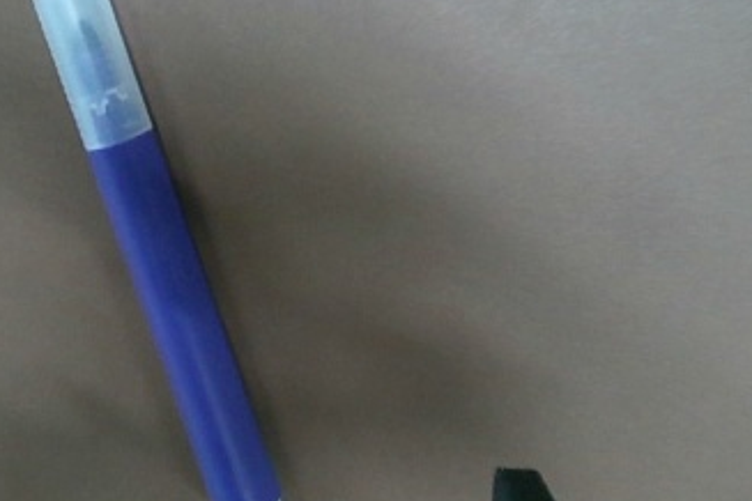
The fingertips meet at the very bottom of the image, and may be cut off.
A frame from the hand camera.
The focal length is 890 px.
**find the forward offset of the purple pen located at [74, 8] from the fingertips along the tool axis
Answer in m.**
~0.033 metres

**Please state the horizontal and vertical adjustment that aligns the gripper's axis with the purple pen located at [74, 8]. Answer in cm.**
3.5 centimetres to the left, 9.0 centimetres up

